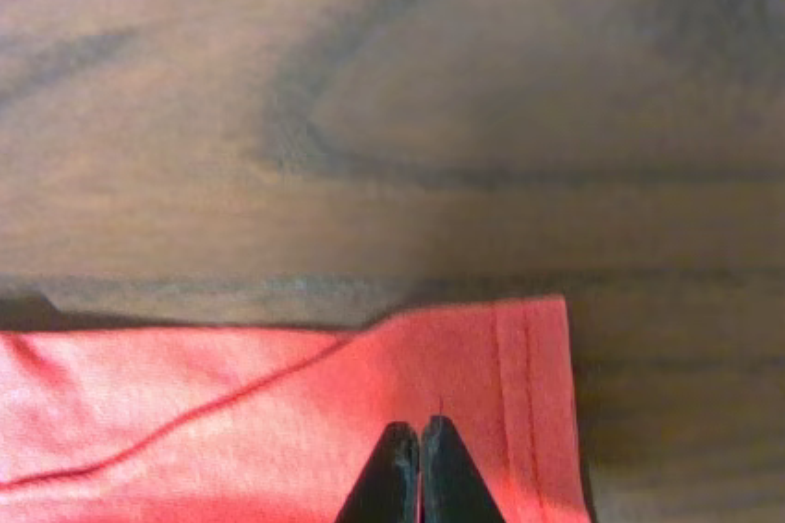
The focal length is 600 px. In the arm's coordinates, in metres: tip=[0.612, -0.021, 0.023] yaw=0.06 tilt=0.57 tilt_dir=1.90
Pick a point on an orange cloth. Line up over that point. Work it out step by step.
Orange cloth: at (119, 453)
Going straight down, the gripper lands at: (441, 434)
Gap right in the picture ≈ -0.071 m
Gap up in the picture ≈ -0.007 m
Picture right, in the arm's axes = (cos(yaw), sin(yaw)) = (cos(0.06), sin(0.06)) = (0.998, 0.060)
Picture up, in the arm's axes = (-sin(yaw), cos(yaw)) = (-0.060, 0.998)
Move = gap right * picture right + gap up * picture up = -0.071 * (0.998, 0.060) + (-0.007) * (-0.060, 0.998) = (-0.070, -0.011) m
Goal = tip + move = (0.612, -0.021) + (-0.070, -0.011) = (0.542, -0.032) m
Length of the move = sqrt((-0.070)^2 + (-0.011)^2) = 0.071 m
Lined up before the move (within 0.02 m)? 0.071 >= 0.02, so no
